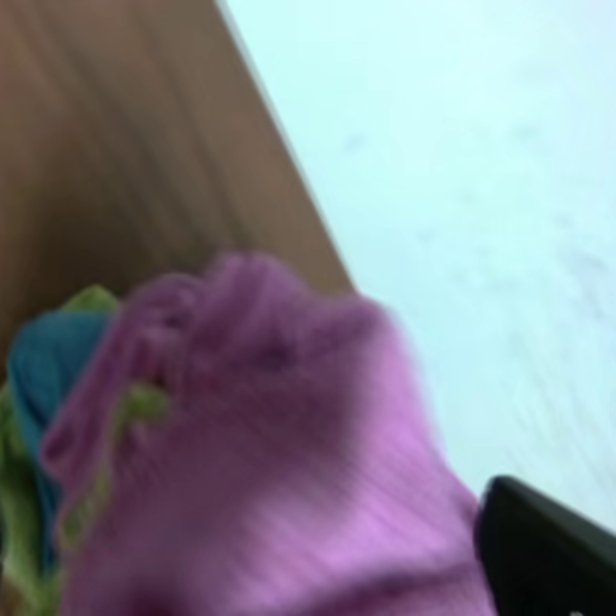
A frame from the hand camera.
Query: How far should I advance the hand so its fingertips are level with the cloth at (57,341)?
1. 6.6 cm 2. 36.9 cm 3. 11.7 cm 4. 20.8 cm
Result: 3
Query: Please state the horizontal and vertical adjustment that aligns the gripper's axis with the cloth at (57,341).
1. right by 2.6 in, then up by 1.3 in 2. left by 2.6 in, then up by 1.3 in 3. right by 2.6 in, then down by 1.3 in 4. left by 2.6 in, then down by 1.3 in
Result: 4
